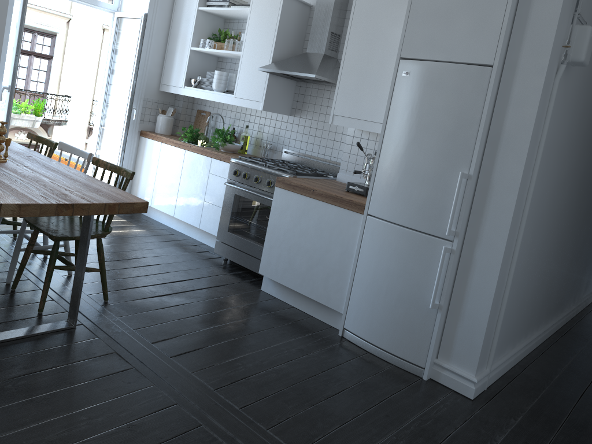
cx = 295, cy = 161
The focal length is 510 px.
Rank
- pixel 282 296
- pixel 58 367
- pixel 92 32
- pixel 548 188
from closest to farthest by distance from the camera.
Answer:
pixel 58 367 → pixel 548 188 → pixel 282 296 → pixel 92 32

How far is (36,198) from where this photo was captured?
95.7 inches

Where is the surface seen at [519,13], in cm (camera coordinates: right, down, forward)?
(121, -80, 277)

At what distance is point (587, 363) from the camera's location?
12.0ft

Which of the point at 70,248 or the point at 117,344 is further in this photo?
the point at 70,248

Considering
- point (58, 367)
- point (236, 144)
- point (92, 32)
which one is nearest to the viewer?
point (58, 367)

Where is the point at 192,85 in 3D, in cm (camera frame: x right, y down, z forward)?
(-105, -77, 518)

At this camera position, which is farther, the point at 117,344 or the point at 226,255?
the point at 226,255

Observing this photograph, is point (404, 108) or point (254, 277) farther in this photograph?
point (254, 277)

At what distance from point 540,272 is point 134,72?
4.05m

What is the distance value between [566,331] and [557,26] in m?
2.84

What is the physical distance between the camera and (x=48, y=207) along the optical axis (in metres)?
2.39

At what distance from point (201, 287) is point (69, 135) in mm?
11080

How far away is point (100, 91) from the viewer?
18.2ft

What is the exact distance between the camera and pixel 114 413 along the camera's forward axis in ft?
6.85

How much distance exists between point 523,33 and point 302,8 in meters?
2.31

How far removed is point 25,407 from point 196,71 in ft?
12.5

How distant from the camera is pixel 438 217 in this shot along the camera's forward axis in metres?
2.90

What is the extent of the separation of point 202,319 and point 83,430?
4.00ft

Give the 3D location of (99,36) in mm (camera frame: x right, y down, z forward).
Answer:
(-5173, -3284, 13417)

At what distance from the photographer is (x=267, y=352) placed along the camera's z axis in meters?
2.87

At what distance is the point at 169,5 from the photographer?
5401 mm

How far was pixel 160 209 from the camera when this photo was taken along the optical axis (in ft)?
16.9
